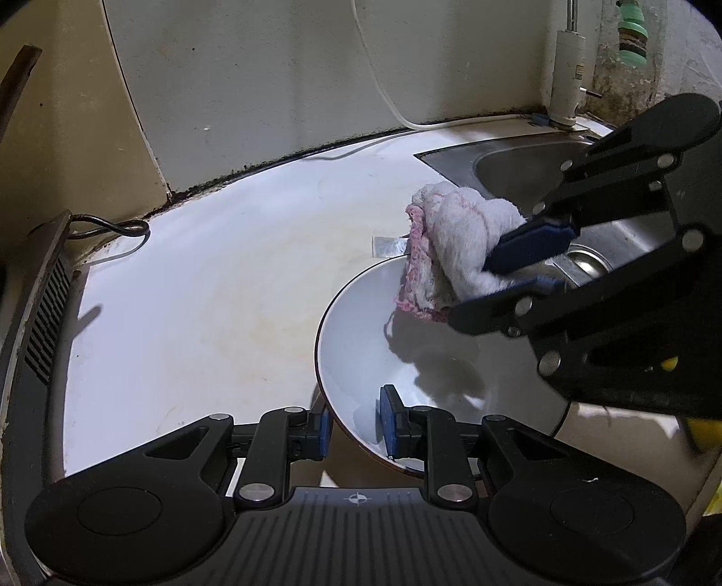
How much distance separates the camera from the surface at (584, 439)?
The camera is 16.6 centimeters from the surface at (584, 439).
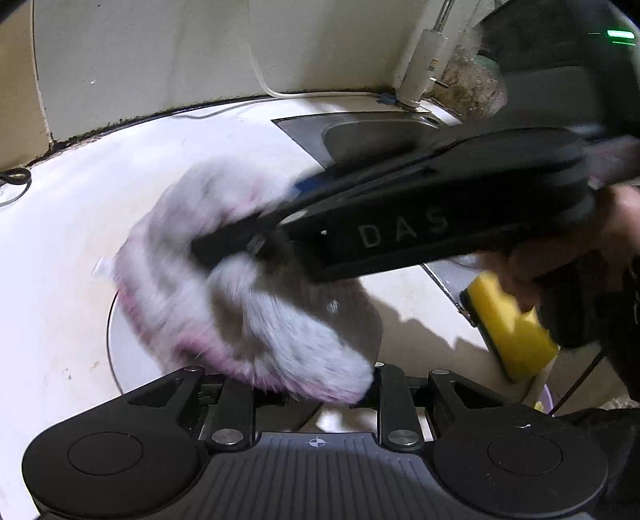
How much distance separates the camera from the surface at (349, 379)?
The camera is 10.0 centimeters from the surface at (349, 379).
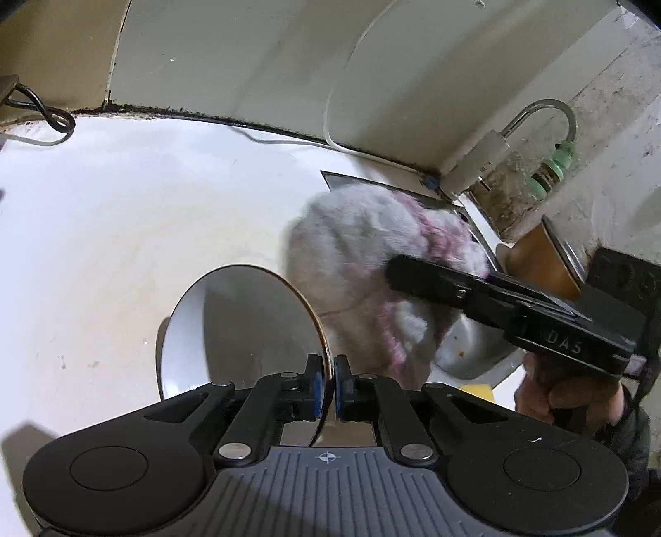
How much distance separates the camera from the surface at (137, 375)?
The camera is 18.0 centimeters from the surface at (137, 375).
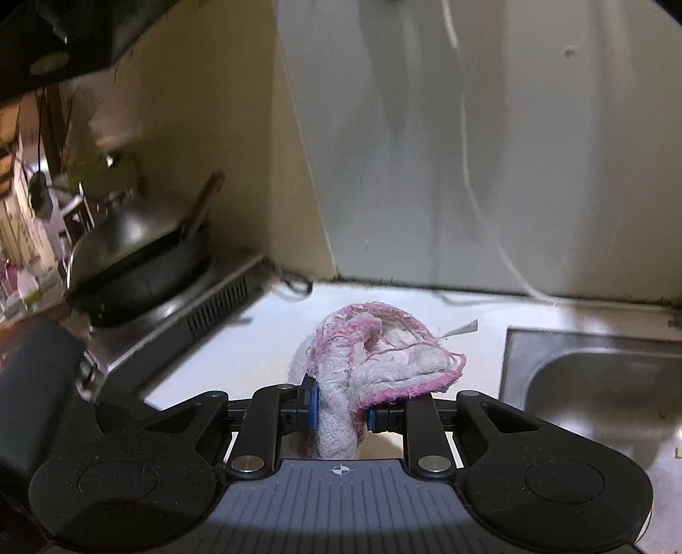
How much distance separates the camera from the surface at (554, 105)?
The camera is 27.0 centimeters from the surface at (554, 105).
